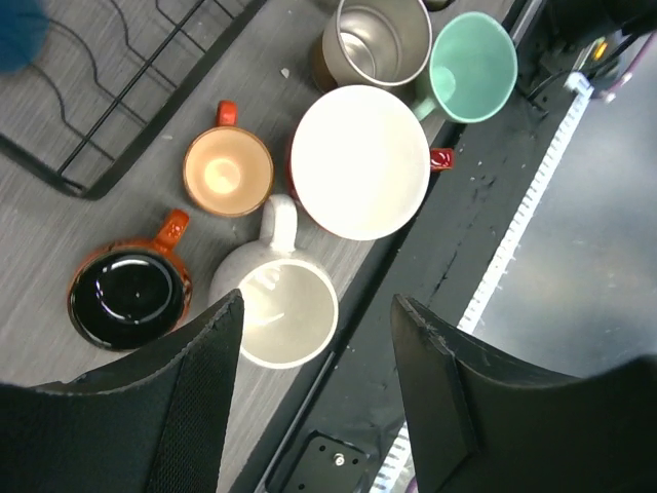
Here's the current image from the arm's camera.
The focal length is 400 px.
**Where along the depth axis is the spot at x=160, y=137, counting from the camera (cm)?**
about 31.8 centimeters

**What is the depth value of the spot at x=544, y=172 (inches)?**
about 17.9 inches

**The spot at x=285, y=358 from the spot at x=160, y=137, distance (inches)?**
about 7.8 inches

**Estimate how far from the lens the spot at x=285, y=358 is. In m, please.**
about 0.288 meters

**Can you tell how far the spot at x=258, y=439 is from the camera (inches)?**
about 14.5 inches

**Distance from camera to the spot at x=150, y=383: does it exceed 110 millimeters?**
no

